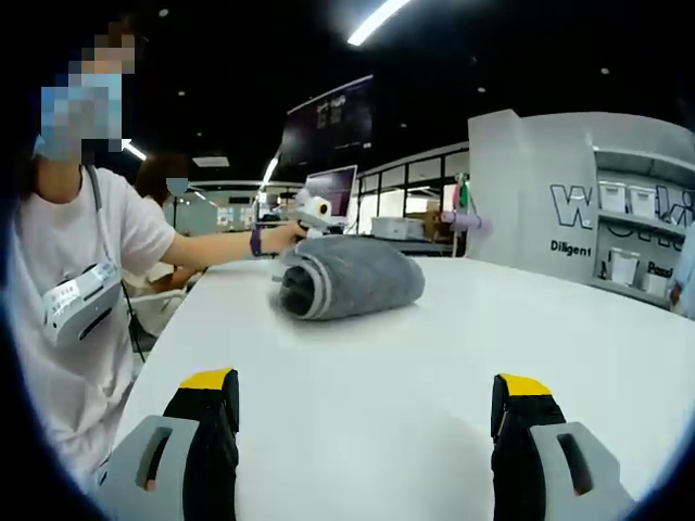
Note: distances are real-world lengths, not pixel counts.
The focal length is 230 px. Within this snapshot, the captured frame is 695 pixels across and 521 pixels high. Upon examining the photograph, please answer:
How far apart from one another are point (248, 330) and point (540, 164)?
118.56 inches

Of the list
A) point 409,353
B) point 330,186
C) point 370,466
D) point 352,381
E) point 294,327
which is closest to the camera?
point 370,466

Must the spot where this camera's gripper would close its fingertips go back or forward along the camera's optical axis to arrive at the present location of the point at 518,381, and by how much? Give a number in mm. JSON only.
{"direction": "back", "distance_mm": 48}

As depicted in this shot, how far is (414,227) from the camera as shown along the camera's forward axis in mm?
2708

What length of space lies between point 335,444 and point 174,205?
23.757 ft

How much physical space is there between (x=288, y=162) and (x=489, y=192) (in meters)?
2.364

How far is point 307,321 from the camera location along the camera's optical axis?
0.268 metres

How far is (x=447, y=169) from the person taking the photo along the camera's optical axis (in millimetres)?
3727

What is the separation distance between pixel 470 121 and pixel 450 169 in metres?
1.316

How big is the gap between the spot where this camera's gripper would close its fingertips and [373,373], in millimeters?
53

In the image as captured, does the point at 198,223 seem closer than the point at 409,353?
No

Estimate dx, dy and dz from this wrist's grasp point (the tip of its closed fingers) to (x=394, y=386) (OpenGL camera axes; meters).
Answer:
(0.013, -0.031, -0.029)

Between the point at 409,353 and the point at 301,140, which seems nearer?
the point at 409,353

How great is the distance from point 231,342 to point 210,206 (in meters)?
6.878

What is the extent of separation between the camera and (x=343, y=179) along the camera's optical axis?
921mm

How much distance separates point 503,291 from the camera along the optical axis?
47.1 cm

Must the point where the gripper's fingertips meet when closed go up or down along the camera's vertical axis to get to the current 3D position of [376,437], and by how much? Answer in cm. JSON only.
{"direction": "down", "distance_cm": 4.0}

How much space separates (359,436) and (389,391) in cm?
5.0

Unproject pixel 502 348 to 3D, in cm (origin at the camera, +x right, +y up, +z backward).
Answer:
(15.5, -8.5, -21.0)

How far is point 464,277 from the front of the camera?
61.7 centimetres

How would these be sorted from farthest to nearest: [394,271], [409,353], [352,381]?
[394,271], [409,353], [352,381]

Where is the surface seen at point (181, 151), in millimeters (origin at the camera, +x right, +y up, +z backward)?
(-3954, 2642, -3342)

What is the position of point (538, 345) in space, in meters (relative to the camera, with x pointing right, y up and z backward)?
(0.212, -0.089, -0.206)

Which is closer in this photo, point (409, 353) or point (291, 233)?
point (409, 353)

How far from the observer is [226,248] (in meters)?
0.465

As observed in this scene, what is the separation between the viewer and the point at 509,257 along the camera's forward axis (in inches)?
89.17

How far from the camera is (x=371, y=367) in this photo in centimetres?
18.3
